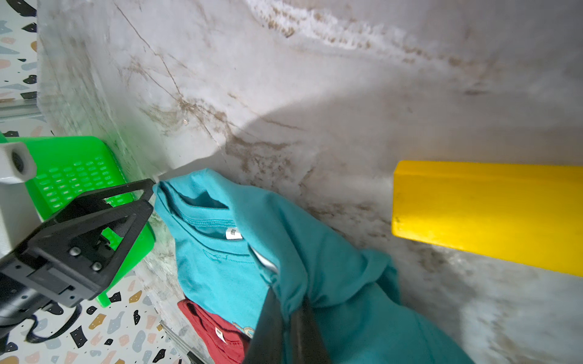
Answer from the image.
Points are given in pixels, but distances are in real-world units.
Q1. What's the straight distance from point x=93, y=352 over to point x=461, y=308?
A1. Close to 0.939m.

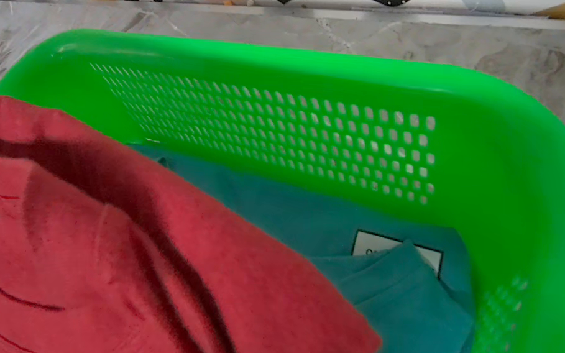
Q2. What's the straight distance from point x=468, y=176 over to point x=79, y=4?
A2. Close to 0.484m.

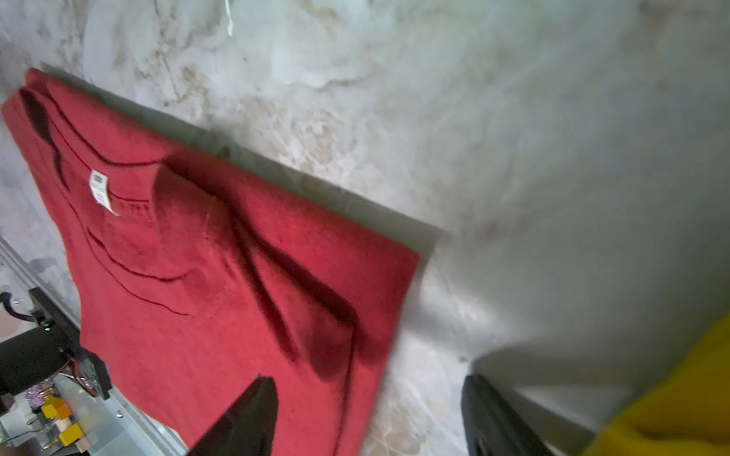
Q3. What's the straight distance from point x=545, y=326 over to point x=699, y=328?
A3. Close to 0.029m.

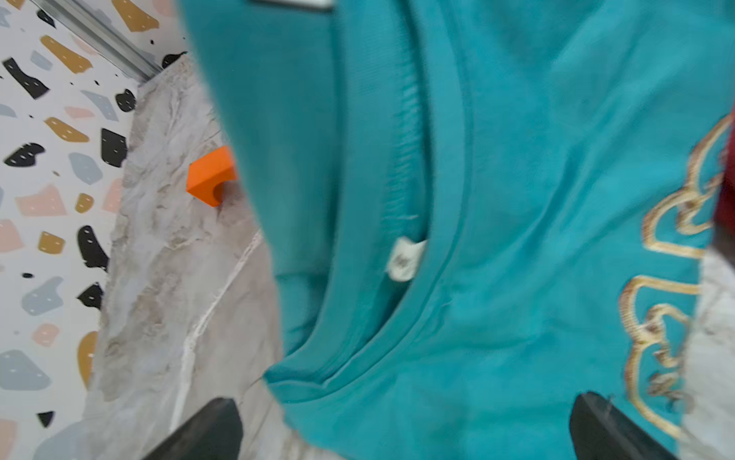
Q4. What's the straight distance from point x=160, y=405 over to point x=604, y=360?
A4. Close to 0.287m.

